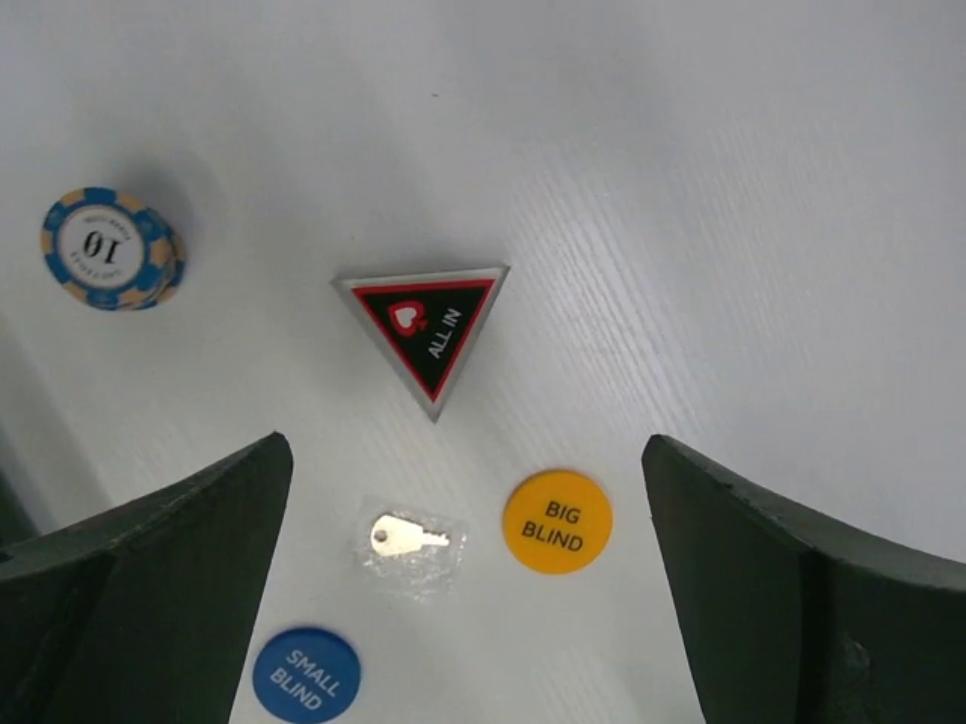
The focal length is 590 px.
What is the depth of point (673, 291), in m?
0.246
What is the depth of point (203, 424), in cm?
24.4
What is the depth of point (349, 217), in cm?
23.1
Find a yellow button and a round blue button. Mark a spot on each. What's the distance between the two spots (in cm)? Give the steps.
Yellow button: pixel (559, 516), depth: about 26.1 cm
Round blue button: pixel (307, 674), depth: about 26.9 cm
Difference in the image plane: about 13.7 cm
Depth difference = 26.9 - 26.1 = 0.8 cm
Total distance = sqrt(difference in the image plane^2 + depth difference^2) = sqrt(13.7^2 + 0.8^2) = 13.7 cm
